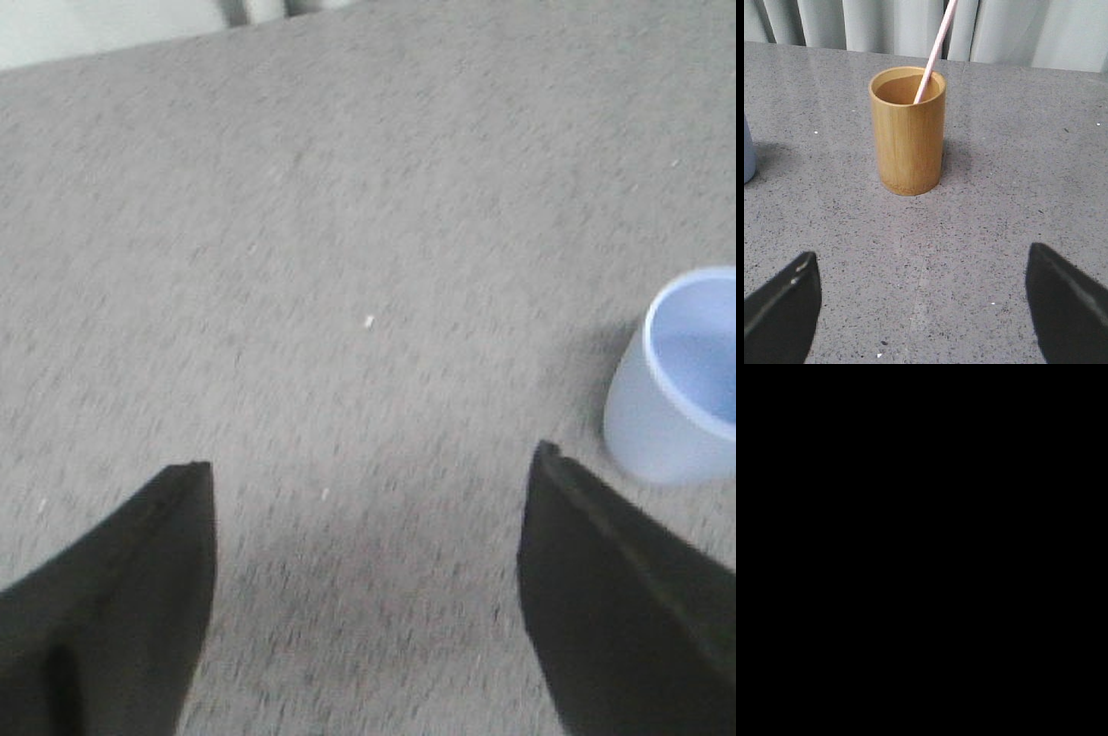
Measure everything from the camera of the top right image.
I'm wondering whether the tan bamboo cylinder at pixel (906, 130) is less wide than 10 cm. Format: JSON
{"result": true}
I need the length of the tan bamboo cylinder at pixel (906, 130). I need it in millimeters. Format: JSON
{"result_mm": 147}
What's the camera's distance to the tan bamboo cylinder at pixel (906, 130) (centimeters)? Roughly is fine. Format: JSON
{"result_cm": 38}
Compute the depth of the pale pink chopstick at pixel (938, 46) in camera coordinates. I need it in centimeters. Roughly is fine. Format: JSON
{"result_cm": 40}
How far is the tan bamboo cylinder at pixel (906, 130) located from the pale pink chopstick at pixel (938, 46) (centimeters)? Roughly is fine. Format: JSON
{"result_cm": 10}
